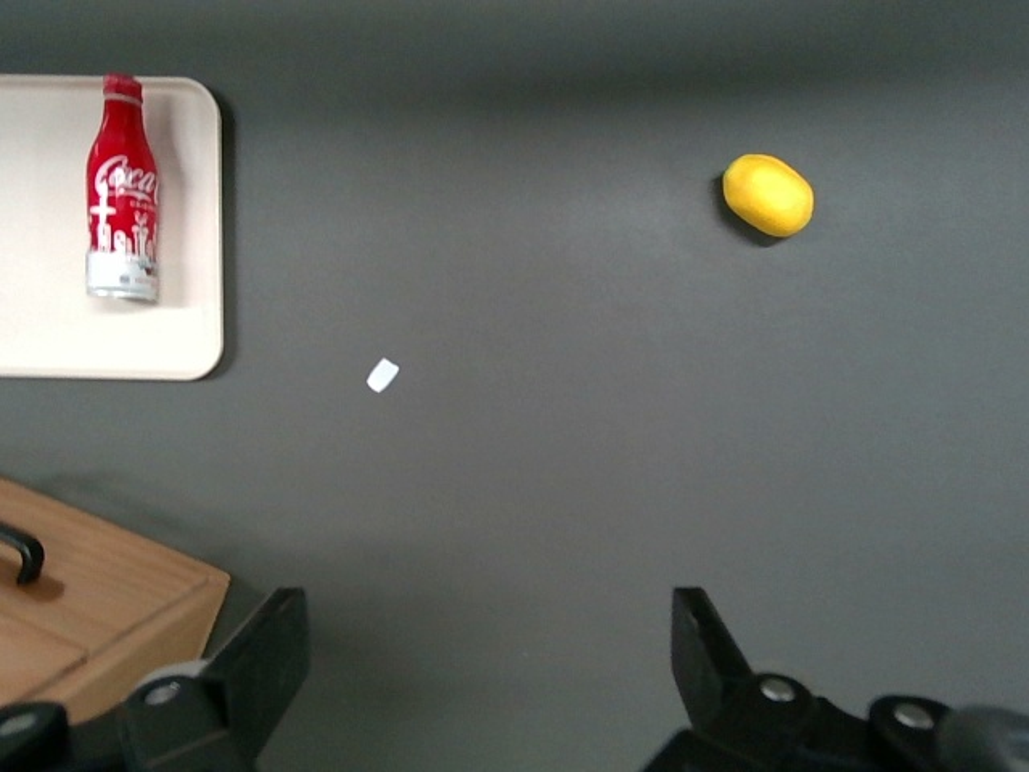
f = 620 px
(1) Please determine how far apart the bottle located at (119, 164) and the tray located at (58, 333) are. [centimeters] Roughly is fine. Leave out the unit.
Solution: 17
